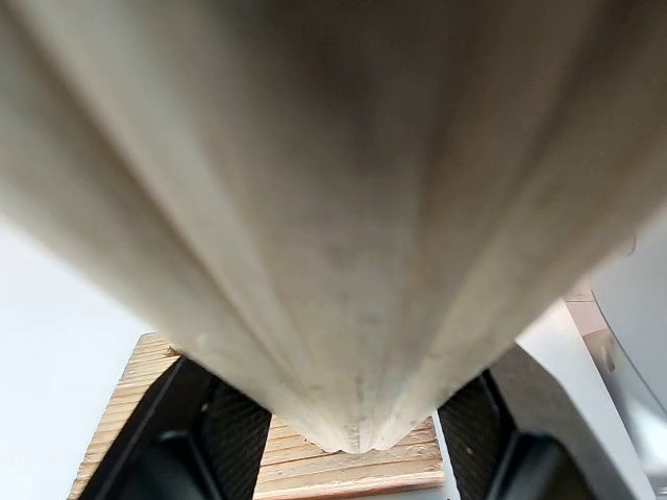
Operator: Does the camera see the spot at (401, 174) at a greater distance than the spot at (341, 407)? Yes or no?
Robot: No.
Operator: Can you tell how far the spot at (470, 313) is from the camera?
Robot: 5.5 cm.
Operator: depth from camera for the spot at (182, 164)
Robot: 5.2 cm.
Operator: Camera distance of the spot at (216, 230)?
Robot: 5.4 cm.
